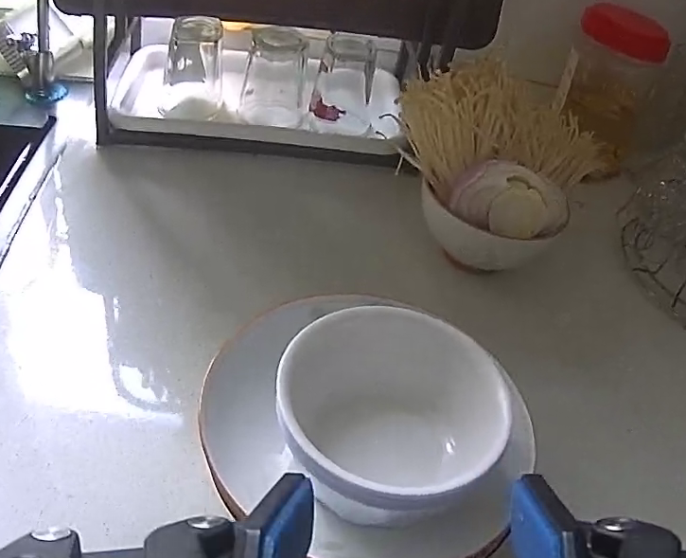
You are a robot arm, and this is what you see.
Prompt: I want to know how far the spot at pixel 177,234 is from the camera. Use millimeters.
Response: 537 millimeters from the camera.

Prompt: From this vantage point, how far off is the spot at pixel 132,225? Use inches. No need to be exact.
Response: 21 inches.

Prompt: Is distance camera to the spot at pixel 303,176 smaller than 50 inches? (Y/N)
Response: Y.

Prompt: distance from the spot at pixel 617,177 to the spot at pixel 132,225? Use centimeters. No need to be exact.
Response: I'd say 49 centimeters.

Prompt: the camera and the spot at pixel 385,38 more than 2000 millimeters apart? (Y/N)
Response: N.

